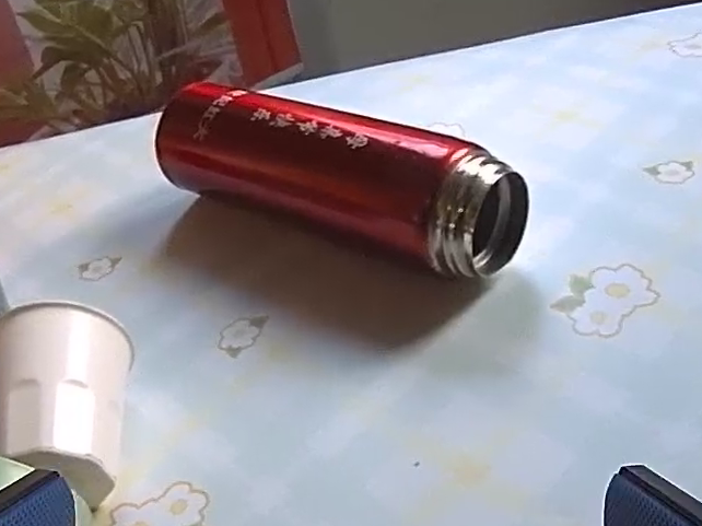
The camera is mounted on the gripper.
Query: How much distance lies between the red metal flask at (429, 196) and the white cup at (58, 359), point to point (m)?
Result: 0.159 m
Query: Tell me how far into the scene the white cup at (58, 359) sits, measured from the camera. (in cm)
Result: 29.8 cm
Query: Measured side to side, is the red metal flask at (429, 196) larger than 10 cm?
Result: no
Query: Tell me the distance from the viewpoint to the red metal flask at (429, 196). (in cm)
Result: 32.6 cm
